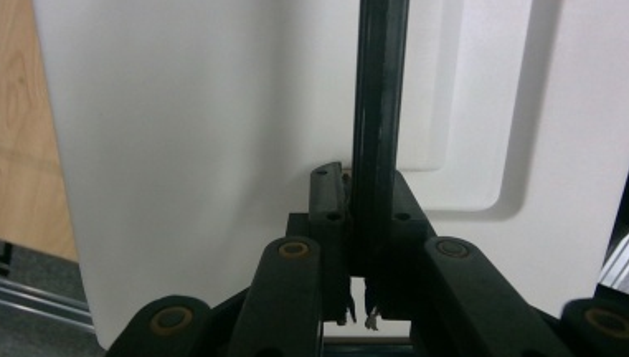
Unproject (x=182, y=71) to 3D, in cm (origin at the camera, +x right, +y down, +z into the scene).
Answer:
(-5.5, -4.4, 14.9)

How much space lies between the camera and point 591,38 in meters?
0.147

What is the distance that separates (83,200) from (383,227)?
152mm

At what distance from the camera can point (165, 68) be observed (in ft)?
0.487

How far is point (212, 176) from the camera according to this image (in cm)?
16.6

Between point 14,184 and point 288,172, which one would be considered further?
point 14,184

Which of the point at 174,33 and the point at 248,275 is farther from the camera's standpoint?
the point at 248,275

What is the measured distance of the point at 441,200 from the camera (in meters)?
0.175

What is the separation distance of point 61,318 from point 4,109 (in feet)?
3.296

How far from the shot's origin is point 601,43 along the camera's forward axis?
0.486 ft

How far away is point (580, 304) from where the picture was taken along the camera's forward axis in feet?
0.199

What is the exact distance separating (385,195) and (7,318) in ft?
4.521

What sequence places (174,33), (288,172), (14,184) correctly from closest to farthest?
(174,33) → (288,172) → (14,184)

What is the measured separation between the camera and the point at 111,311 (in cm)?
18.3

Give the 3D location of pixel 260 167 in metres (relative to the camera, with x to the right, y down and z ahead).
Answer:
(-0.025, -0.005, 0.165)

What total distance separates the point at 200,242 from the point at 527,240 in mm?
161

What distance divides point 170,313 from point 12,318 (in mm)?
1351

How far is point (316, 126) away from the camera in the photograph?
0.160 m

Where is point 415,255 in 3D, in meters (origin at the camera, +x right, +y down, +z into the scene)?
(0.023, 0.017, 0.080)

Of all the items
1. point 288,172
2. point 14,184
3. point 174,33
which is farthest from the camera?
point 14,184

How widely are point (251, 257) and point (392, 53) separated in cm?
13.3

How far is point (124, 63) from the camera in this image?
0.482ft
